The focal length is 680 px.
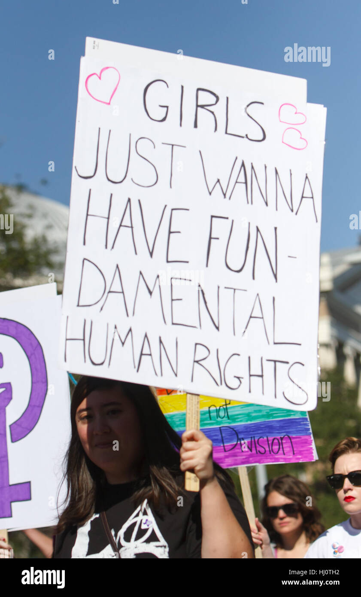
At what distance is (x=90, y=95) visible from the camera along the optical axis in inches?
93.0

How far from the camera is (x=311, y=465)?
2373 centimetres

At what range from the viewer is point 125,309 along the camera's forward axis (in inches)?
90.5

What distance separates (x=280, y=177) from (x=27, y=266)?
11.1 meters

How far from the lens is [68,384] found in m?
2.95

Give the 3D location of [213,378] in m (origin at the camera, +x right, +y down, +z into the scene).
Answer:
(0.11, 0.27, 2.27)

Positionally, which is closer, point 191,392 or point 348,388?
point 191,392

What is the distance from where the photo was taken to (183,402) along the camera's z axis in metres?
3.37

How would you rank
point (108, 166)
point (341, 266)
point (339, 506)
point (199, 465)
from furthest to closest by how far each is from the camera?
point (341, 266) > point (339, 506) > point (108, 166) > point (199, 465)

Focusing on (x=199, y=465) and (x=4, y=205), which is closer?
(x=199, y=465)

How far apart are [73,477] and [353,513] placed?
3.37ft

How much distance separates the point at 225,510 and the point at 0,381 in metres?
1.40

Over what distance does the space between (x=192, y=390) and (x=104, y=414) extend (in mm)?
367

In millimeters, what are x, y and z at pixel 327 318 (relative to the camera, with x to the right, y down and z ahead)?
(7925, 1051, 36344)

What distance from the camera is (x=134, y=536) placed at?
2.17 metres

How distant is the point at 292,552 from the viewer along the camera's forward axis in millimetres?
3428

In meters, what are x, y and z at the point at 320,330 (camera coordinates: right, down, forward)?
(7.27, 1.68, 35.09)

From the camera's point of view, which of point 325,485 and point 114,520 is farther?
point 325,485

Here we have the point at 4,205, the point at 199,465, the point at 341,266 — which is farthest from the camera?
the point at 341,266

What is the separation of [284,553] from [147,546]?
1.56 m

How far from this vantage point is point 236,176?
2479 mm
